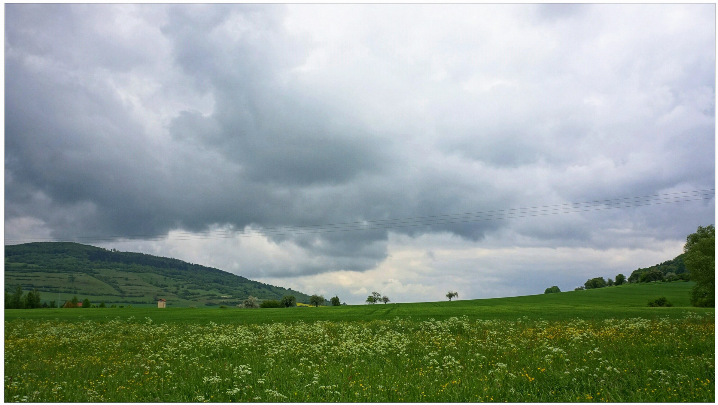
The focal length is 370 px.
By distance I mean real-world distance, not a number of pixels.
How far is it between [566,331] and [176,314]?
53605mm

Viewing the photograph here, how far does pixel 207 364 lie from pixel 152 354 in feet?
12.1

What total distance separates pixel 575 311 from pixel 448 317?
17.4 metres

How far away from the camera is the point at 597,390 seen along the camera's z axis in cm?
955

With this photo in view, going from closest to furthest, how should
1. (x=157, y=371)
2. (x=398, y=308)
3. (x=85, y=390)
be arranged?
(x=85, y=390)
(x=157, y=371)
(x=398, y=308)

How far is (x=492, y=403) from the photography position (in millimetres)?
8969

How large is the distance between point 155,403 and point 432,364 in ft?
30.1

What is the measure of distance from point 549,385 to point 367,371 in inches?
225

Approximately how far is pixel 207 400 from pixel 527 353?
38.9 feet

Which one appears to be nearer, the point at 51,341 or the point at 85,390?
the point at 85,390

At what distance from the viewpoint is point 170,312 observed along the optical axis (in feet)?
200

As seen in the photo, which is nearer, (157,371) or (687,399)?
(687,399)

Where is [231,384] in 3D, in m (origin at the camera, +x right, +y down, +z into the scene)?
(-4.10, 5.83, 11.70)

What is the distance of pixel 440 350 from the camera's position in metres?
15.9

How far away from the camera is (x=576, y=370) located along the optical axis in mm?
10391

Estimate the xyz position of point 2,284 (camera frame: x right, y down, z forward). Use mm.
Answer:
(-10210, 2342, 10453)

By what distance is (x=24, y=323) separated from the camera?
38688mm

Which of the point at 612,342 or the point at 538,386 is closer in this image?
the point at 538,386

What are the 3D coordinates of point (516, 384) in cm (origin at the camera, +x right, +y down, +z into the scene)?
(444, 514, 1033)

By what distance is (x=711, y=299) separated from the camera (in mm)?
68312

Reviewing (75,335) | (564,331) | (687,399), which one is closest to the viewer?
(687,399)

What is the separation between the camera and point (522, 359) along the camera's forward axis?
13.3m

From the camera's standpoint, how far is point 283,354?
1617 centimetres
